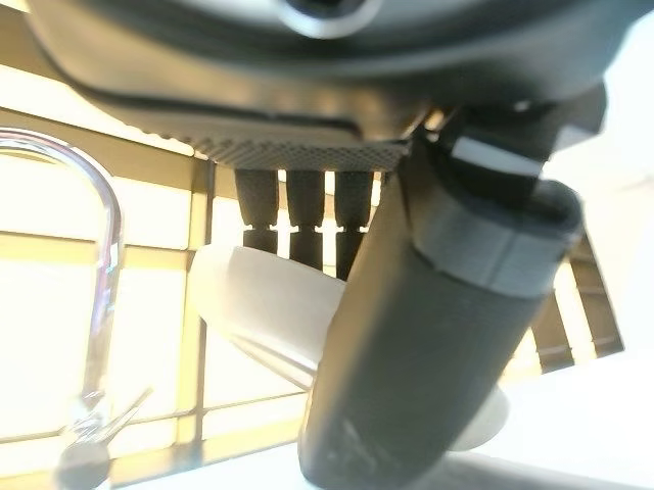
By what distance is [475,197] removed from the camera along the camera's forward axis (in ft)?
0.17

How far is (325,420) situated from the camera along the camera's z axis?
7.5 cm

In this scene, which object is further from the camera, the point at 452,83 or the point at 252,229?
the point at 252,229

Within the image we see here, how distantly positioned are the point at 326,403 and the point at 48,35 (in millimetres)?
82

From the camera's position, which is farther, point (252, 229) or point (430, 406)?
point (252, 229)

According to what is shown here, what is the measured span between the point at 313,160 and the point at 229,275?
5.3 centimetres

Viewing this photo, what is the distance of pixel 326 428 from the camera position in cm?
7.5

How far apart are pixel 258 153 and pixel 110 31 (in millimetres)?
34

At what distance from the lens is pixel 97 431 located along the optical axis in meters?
0.25

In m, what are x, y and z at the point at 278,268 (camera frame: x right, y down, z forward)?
(-0.021, 0.004, 0.105)

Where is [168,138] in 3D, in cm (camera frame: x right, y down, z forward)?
(-3.4, -2.4, 6.2)

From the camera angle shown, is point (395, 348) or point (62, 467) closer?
point (395, 348)

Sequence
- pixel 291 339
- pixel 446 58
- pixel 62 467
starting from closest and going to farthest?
pixel 446 58
pixel 291 339
pixel 62 467

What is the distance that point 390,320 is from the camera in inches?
2.49

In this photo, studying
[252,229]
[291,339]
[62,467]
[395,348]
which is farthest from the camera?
[62,467]

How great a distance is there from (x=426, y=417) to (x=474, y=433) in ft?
0.19

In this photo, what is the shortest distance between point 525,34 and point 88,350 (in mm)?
388

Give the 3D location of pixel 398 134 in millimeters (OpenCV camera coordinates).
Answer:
(10, -23, 57)

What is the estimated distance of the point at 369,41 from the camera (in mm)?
43

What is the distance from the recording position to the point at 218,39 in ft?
0.14

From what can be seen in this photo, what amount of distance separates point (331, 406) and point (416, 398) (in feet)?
0.07

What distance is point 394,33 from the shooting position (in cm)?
4.2

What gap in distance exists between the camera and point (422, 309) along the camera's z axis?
0.199 ft
